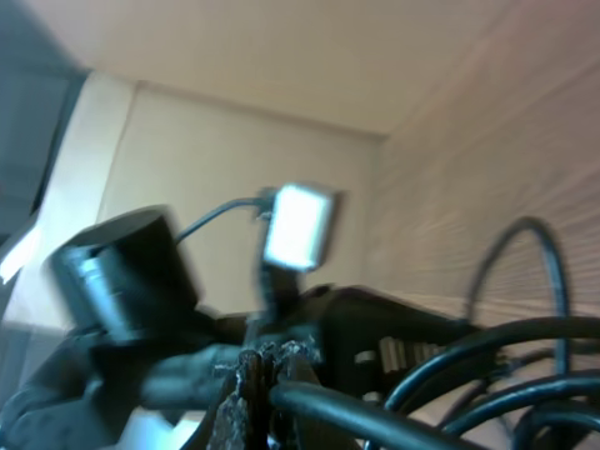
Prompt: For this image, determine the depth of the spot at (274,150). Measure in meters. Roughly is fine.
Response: ~1.04 m

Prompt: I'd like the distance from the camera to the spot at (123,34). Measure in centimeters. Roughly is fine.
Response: ~74 cm

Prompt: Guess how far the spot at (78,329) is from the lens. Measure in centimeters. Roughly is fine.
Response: ~23 cm

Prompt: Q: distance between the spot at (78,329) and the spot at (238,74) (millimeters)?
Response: ~696 mm

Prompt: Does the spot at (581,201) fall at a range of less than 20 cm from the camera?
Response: no

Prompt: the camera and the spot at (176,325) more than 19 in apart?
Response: no

